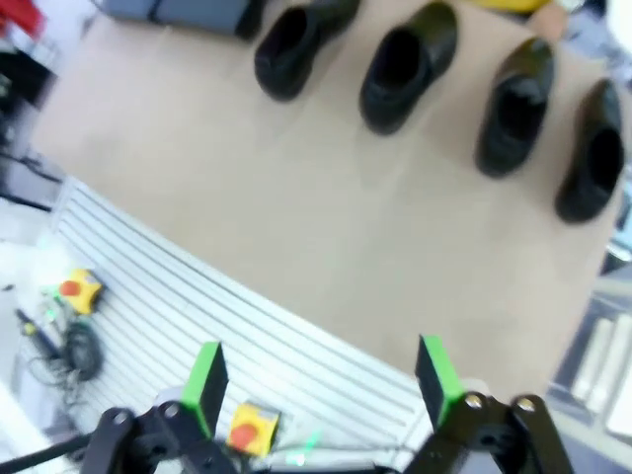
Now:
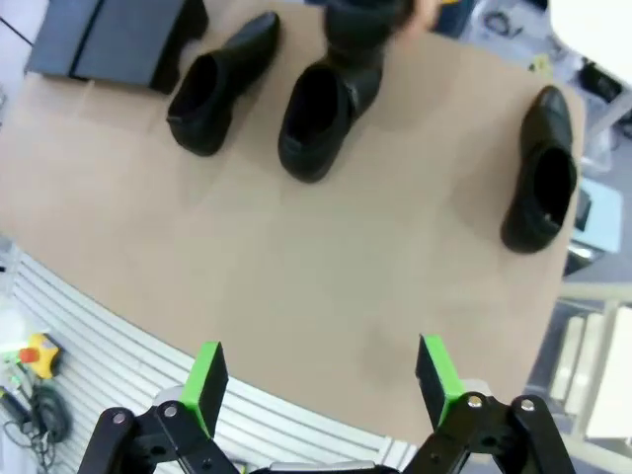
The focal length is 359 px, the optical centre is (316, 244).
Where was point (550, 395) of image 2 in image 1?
[571, 393]
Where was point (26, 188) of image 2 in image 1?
[90, 122]
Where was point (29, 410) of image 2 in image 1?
[59, 346]
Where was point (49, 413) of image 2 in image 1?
[80, 351]
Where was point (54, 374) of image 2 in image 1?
[92, 311]
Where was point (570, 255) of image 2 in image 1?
[608, 254]
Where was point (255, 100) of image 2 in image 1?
[335, 56]
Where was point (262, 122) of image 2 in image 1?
[340, 77]
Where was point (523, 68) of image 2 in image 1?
[580, 60]
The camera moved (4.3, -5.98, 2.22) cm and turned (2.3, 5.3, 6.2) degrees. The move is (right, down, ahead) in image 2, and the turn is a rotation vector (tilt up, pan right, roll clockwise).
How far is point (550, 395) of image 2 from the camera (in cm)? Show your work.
Match in image 1: (571, 393)
Lens distortion: too large to triangulate
Estimated depth ≈ 102.0 cm
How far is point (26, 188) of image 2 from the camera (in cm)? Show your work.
Match in image 1: (90, 122)
Lens distortion: too large to triangulate
Estimated depth ≈ 56.3 cm
